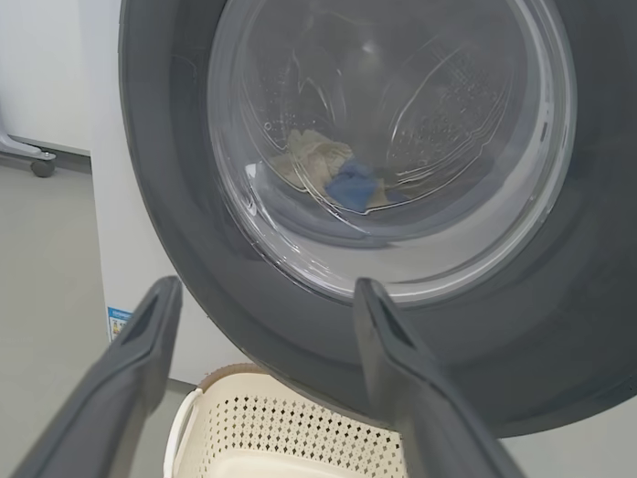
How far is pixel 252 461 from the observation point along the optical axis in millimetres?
598

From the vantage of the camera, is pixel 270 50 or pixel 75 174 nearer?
pixel 270 50

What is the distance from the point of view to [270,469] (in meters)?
0.595

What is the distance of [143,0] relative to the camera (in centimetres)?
36.9

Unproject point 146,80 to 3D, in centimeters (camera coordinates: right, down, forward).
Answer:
(-16.3, -15.0, 40.4)

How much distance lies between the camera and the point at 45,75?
1.066 meters

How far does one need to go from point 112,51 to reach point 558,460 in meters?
0.812

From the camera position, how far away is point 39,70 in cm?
106.3

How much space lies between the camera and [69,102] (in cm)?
109.8

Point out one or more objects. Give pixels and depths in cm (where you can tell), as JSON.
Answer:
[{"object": "basket", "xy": [277, 456], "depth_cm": 60.6}, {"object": "clothes", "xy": [325, 167]}, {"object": "leg", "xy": [20, 148], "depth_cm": 118.6}]

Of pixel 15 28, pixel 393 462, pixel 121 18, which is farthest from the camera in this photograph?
pixel 15 28

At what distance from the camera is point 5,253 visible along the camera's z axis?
2.895ft

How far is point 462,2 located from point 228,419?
1.749 ft

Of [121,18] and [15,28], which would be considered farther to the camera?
[15,28]

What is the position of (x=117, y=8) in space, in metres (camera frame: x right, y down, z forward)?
(-0.189, -0.218, 0.393)

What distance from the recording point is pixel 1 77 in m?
1.089

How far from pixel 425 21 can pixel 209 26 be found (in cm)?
19.8

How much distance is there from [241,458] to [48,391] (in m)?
0.310
